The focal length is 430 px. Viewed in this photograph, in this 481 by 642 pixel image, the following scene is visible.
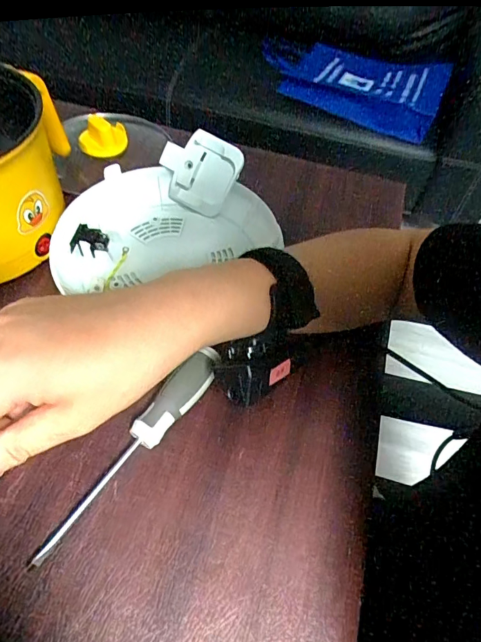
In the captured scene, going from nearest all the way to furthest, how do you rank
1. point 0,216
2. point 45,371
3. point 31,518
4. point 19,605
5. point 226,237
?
1. point 45,371
2. point 19,605
3. point 31,518
4. point 0,216
5. point 226,237

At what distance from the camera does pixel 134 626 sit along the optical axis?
0.845ft

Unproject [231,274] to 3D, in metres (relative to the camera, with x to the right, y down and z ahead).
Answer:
(-0.005, -0.028, 0.257)

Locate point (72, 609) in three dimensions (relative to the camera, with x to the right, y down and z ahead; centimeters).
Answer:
(-10.2, 17.5, 26.0)

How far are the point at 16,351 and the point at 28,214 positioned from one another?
21.7 cm

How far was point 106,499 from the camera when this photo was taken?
0.297m

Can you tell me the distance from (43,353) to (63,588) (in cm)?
17.0

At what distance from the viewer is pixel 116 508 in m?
0.294

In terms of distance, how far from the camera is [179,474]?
310 millimetres

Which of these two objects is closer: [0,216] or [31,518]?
[31,518]

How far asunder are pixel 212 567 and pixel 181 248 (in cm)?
29.0

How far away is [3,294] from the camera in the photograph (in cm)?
42.7

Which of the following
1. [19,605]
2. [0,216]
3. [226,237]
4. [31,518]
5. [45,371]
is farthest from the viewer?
[226,237]

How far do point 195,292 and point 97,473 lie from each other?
0.159 metres

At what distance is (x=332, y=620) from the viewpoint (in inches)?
10.46

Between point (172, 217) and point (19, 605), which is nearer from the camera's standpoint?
point (19, 605)

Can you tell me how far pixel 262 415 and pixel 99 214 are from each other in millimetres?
252

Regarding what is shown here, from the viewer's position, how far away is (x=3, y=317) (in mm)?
203

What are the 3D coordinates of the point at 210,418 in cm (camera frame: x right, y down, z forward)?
(-2.3, 7.4, 32.5)

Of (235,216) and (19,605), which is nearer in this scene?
(19,605)

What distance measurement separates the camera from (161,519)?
29.2cm

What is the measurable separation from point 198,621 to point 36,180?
0.365 m

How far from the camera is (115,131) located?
514 millimetres
